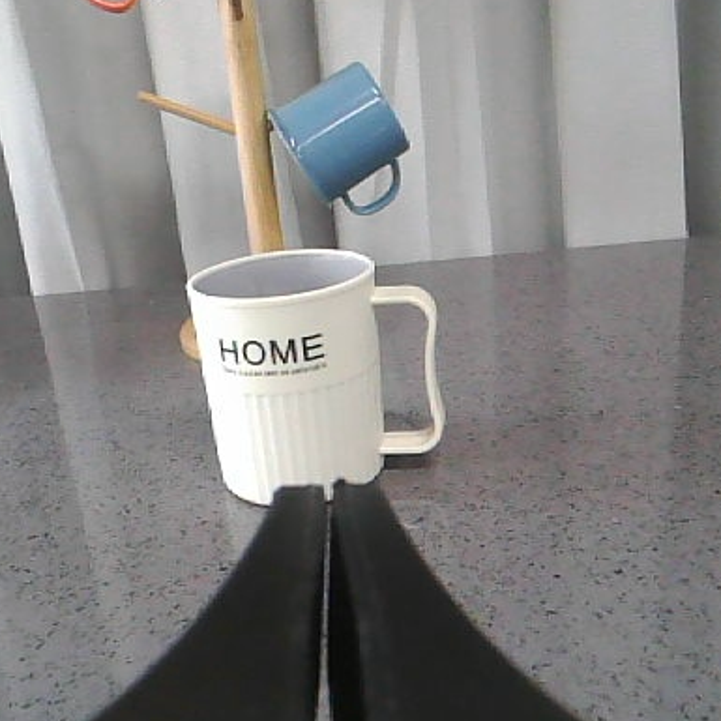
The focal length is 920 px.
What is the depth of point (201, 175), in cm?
78.0
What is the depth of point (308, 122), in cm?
57.0
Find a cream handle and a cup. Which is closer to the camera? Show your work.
Cream handle: pixel (397, 442), depth ≈ 41.9 cm
Cup: pixel (339, 130), depth ≈ 56.9 cm
Depths: 41.9 < 56.9
Closer to the camera: cream handle
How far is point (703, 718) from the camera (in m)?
0.262
